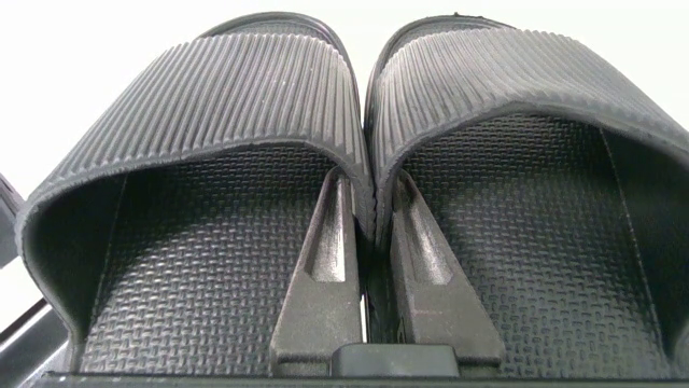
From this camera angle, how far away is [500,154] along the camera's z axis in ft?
0.409

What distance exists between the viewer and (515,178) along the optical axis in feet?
0.396

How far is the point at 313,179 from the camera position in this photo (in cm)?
11.8

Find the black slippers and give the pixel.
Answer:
[258,128]

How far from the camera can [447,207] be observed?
11.3 centimetres

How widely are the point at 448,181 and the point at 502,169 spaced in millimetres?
20

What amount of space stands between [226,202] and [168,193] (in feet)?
0.063

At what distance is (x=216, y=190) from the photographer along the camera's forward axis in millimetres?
119

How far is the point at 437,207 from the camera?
0.113m

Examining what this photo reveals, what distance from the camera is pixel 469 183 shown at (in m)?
0.119

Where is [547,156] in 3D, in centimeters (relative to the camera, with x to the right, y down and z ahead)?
(7.1, -1.3, 12.2)

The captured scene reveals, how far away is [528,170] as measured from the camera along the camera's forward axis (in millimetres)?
121

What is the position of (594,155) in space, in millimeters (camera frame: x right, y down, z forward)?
(80, -12, 111)

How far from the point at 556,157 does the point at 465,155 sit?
3.0 centimetres

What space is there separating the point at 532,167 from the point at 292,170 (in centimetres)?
8.3
